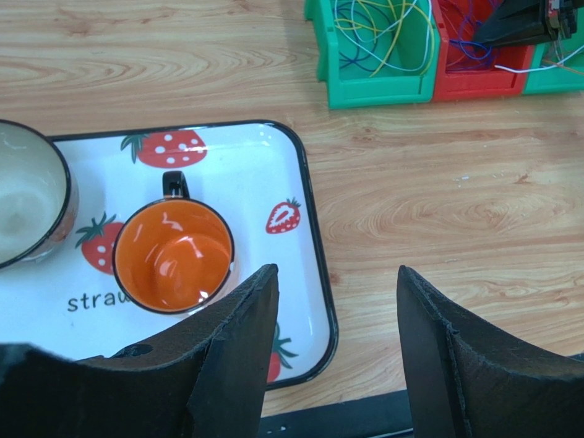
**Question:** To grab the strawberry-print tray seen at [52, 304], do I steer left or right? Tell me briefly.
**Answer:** I'd say left.

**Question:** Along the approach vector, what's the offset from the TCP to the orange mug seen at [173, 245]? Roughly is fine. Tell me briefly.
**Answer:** About 14 centimeters.

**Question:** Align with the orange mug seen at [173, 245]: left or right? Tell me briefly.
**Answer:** left

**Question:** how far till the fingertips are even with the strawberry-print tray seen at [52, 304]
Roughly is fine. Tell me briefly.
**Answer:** I'd say 9 centimeters.

